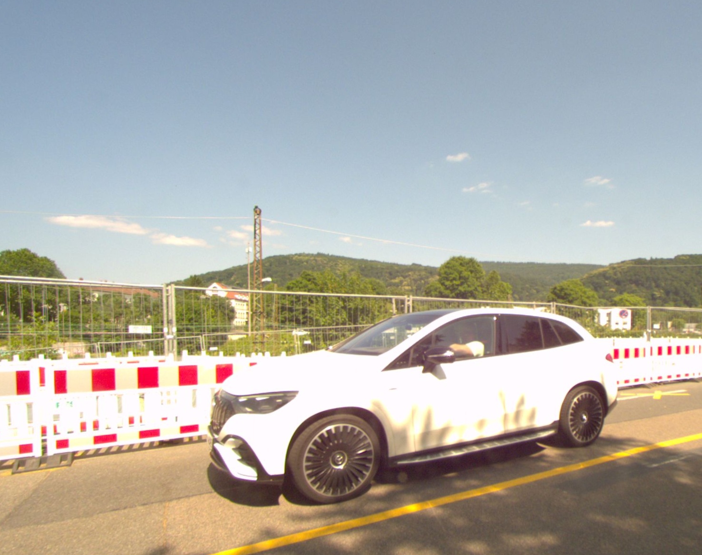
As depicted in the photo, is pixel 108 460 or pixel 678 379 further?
pixel 678 379

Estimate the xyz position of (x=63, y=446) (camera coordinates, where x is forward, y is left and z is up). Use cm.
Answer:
(565, 321, -199)

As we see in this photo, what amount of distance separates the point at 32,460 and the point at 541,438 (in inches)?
216

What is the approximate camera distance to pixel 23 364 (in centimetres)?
2300

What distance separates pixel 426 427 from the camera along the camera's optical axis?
12.2 feet

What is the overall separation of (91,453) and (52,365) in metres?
20.4

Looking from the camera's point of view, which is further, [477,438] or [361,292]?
[361,292]

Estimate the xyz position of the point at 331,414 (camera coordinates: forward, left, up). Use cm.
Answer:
(346, 13, -109)

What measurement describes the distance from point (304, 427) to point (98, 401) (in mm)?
2922

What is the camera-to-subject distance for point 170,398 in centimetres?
553

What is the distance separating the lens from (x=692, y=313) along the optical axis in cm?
1035

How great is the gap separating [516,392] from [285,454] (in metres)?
2.33

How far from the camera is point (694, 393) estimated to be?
8243mm

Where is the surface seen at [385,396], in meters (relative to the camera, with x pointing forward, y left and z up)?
(3.73, -0.31, -1.04)

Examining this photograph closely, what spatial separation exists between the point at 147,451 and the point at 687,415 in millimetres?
8237

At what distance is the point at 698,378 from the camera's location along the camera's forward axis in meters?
9.39

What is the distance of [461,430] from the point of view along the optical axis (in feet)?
12.5

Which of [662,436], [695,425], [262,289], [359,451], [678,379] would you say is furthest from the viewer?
[262,289]

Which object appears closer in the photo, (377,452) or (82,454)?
(377,452)

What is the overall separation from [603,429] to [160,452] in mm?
5320

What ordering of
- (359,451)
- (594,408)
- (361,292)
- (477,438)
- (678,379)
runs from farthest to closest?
(361,292)
(678,379)
(594,408)
(477,438)
(359,451)

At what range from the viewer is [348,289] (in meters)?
24.3

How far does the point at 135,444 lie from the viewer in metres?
5.71
